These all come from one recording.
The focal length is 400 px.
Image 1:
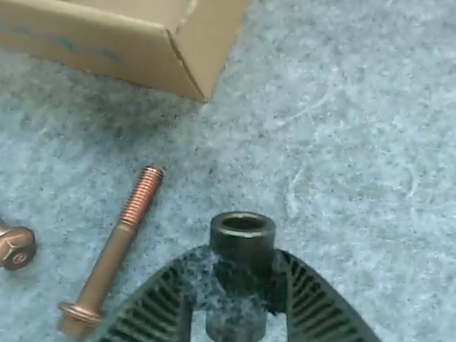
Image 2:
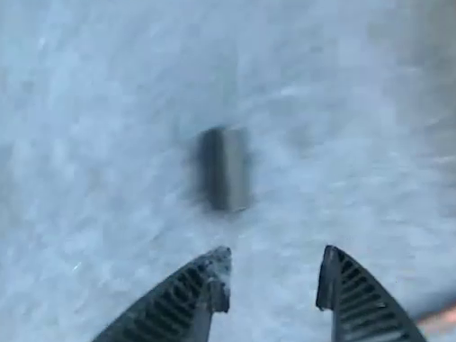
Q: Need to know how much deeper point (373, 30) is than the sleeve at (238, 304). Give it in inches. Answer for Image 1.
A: 3.0 inches
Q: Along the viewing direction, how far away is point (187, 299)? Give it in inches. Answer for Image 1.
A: 4.1 inches
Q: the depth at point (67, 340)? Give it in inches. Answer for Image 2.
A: 7.0 inches
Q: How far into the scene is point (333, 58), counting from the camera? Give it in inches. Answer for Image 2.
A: 6.9 inches
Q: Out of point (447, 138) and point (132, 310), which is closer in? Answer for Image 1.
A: point (132, 310)
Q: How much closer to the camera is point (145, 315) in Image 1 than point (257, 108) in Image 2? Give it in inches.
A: 3.2 inches
